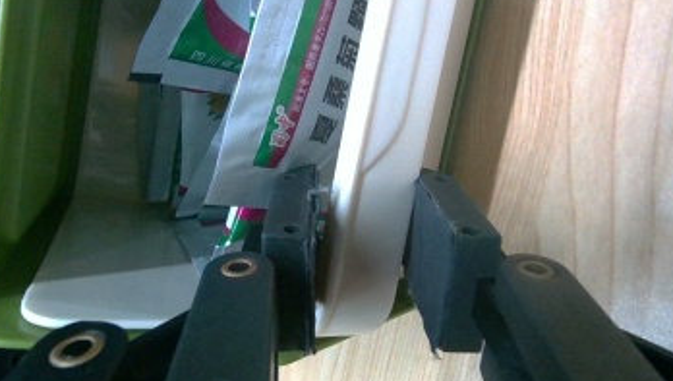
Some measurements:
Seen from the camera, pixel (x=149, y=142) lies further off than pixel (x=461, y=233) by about 11.4 cm.
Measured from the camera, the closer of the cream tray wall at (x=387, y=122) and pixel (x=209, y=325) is pixel (x=209, y=325).
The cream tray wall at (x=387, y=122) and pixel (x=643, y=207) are 6.1 cm apart.
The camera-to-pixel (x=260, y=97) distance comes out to 9.1 cm.
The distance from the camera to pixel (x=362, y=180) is 8.8 cm.
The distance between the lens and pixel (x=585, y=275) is 10.5 cm.
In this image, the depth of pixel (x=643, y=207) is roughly 9.6 cm.
